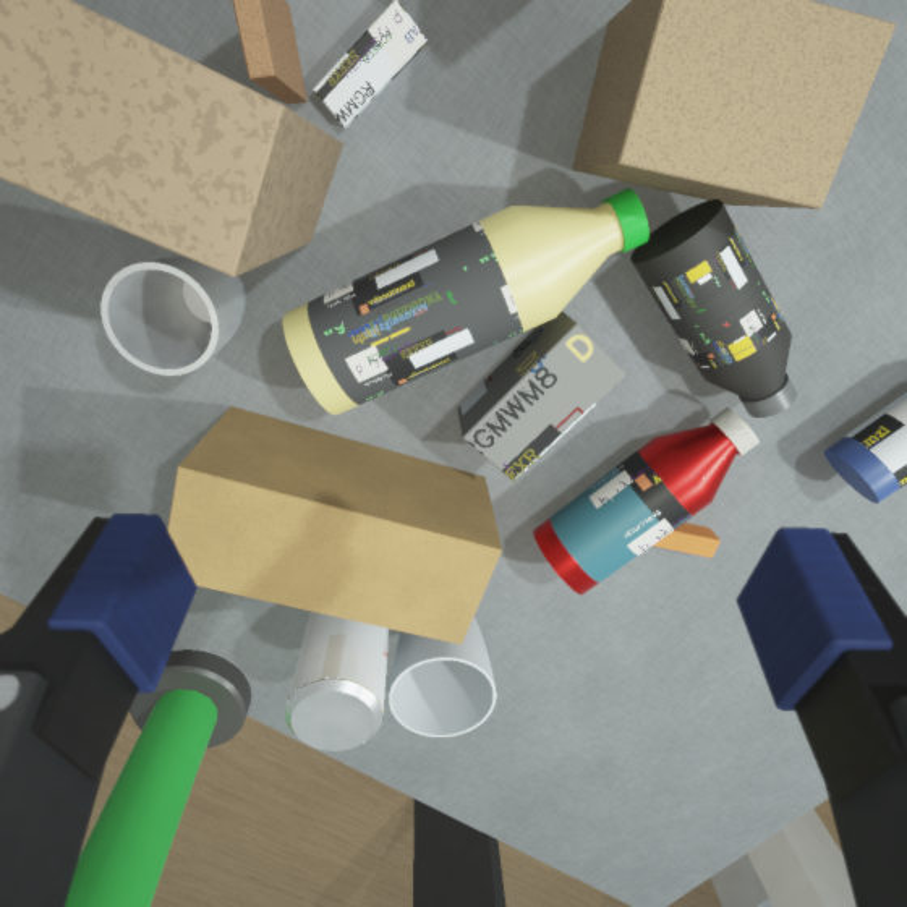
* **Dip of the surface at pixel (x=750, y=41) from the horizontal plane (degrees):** 0
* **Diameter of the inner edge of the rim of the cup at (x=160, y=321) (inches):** 1.9
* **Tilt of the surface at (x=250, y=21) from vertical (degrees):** 90
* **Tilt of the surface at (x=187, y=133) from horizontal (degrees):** 0
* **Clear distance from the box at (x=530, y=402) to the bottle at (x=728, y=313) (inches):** 1.5
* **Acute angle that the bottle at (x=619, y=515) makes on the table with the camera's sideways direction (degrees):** 42
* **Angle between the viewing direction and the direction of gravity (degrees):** 24
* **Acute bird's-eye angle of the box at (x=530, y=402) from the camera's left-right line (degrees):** 47
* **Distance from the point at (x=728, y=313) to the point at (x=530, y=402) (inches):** 4.6
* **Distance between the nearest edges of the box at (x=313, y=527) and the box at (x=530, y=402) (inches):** 1.0
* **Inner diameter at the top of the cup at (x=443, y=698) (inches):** 2.5
